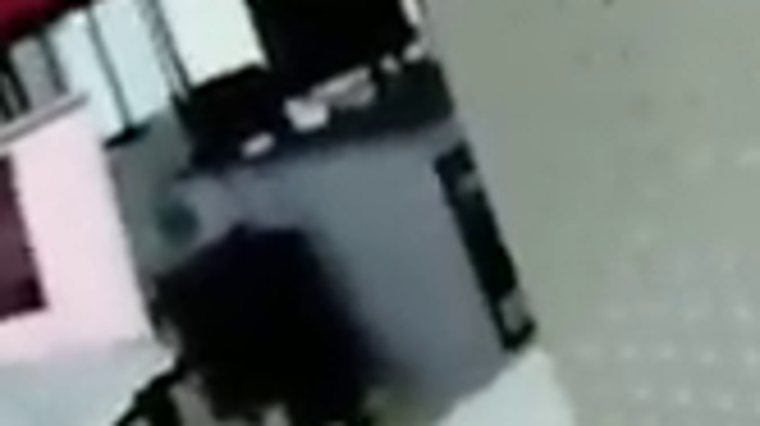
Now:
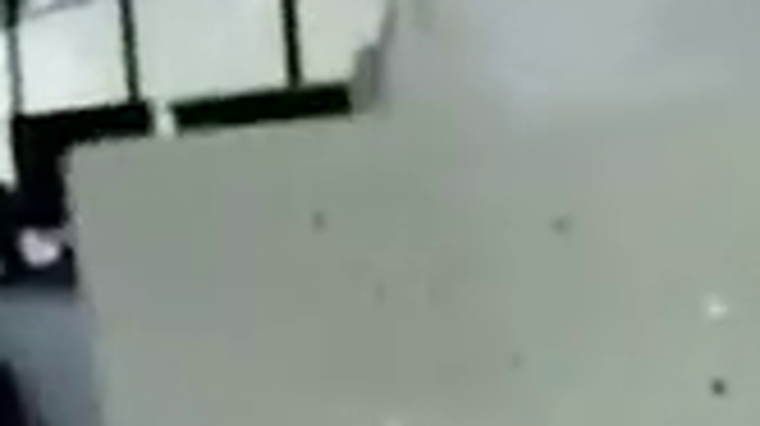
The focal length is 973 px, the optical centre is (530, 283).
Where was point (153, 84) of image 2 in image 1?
out of view
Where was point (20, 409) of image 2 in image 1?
[320, 269]
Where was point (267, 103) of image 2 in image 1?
out of view
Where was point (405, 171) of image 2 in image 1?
out of view
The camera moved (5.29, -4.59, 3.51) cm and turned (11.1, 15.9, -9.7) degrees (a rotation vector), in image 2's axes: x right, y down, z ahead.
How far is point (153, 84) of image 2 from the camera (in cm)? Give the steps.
Match in image 1: out of view, so can't triangulate
Estimated depth ≈ 440.7 cm
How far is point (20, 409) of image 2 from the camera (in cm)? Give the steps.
Match in image 1: (320, 269)
Lens distortion: too large to triangulate
Estimated depth ≈ 247.7 cm
